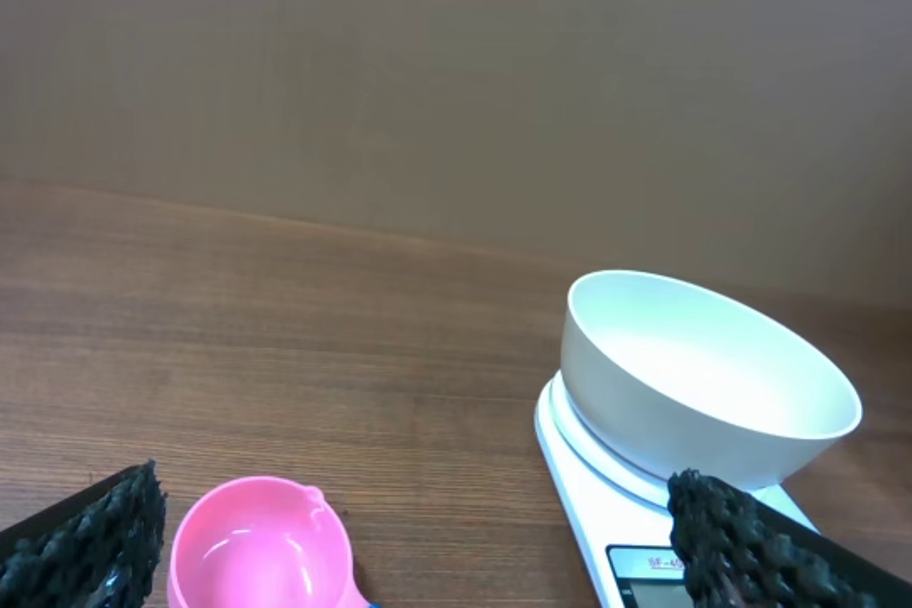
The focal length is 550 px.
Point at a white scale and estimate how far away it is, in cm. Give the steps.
Pixel: (615, 497)
Endpoints: (565, 512), (655, 478)
Size in the image = √((655 - 565)² + (512 - 478)²) = 96 px
Physical size ≈ 5.3 cm
Depth = focal length × physical size / size in the image = 550 × 5.3 / 96 = 30.4 cm
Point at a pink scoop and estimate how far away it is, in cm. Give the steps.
Pixel: (262, 556)
Endpoints: (174, 542), (348, 542)
Size in the image = 348 - 174 = 174 px
Physical size ≈ 7.0 cm
Depth = focal length × physical size / size in the image = 550 × 7.0 / 174 = 22.1 cm
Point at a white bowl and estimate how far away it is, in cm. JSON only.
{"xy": [705, 389], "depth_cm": 38.2}
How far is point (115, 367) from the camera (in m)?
0.350
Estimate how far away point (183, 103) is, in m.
0.536
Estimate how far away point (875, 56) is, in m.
0.577
